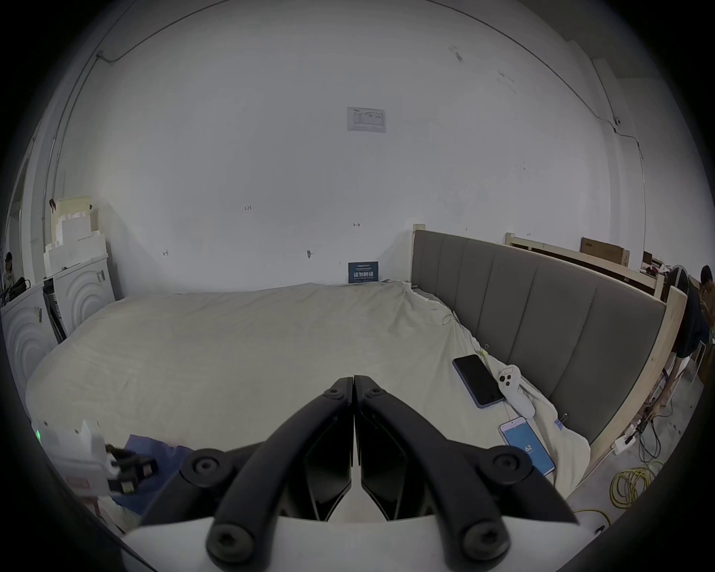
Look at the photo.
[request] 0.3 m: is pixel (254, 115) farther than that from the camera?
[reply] Yes
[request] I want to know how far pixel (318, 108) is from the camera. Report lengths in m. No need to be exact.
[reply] Roughly 0.91 m
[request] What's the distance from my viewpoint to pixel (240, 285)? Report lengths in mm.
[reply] Roughly 1145 mm
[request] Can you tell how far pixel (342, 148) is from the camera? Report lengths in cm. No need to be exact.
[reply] Roughly 101 cm
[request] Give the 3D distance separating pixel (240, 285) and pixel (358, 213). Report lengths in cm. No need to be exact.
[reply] Roughly 81 cm
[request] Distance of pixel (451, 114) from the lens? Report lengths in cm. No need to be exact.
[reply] Roughly 100 cm
